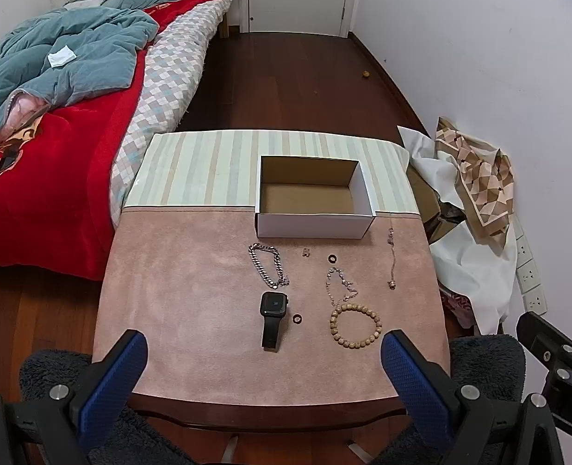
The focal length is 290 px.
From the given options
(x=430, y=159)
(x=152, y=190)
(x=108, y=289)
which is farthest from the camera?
(x=430, y=159)

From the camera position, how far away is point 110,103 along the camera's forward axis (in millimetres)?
568

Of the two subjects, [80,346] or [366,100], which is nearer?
[80,346]

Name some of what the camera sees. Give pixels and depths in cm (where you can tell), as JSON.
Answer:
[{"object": "quilt", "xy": [43, 74]}, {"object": "unmade bed", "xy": [29, 129]}, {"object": "wooden floor", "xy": [275, 74], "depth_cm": 159.6}]

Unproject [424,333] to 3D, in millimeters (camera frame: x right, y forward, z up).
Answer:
(229, 404, -161)

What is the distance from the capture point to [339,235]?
46.9cm

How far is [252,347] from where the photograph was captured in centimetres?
37.6

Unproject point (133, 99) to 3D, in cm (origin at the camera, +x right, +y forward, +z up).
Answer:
(-38.3, 59.7, 35.2)

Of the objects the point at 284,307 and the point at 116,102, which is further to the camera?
the point at 116,102

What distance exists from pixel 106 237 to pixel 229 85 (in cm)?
132.6

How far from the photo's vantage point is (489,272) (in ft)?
2.500

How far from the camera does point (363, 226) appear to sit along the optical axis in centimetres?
44.5

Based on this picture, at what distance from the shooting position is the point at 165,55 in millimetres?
747

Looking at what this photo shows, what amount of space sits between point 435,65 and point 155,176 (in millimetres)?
1373

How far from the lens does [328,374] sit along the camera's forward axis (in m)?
0.364

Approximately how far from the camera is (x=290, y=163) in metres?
0.488

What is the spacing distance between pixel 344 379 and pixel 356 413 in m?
0.058

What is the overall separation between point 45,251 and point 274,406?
65.8 cm
